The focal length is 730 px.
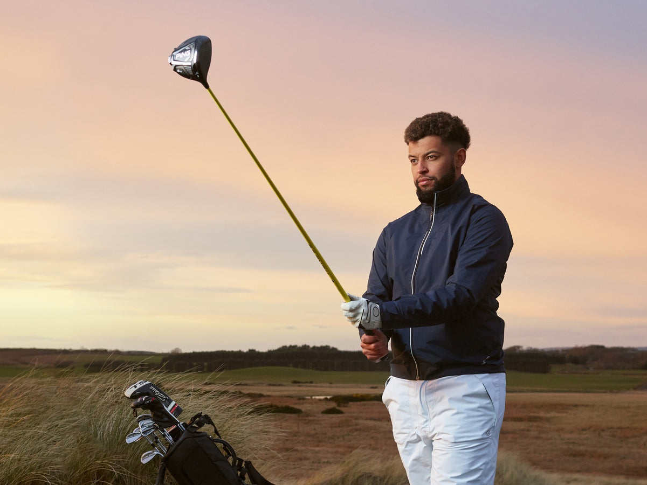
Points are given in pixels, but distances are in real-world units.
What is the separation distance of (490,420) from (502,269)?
729mm

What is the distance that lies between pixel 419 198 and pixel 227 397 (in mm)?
5283

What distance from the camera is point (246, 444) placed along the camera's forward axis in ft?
26.2

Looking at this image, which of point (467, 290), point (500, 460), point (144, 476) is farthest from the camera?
point (500, 460)

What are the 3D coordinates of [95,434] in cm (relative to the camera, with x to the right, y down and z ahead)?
(-226, 189, 721)

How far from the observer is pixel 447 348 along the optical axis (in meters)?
3.55

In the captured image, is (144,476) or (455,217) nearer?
(455,217)

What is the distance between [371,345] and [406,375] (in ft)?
0.77

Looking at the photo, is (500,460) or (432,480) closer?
(432,480)

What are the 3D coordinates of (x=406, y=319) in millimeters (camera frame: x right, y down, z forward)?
(369, 343, 3257)

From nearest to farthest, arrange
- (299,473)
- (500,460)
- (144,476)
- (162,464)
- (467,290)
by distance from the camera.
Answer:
(467,290) → (162,464) → (144,476) → (299,473) → (500,460)

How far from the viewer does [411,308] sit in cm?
324

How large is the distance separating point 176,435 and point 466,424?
2.29 meters

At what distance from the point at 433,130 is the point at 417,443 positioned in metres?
1.60

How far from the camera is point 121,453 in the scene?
7071 millimetres

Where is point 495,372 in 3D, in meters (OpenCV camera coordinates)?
(0.84, 0.64, 3.62)

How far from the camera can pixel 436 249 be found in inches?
147

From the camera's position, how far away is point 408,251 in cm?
387

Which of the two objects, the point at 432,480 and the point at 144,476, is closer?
the point at 432,480

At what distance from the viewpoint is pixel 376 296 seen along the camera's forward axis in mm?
4053

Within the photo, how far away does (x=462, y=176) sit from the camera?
390 cm

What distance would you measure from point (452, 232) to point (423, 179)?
35cm

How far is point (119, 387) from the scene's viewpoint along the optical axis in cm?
798
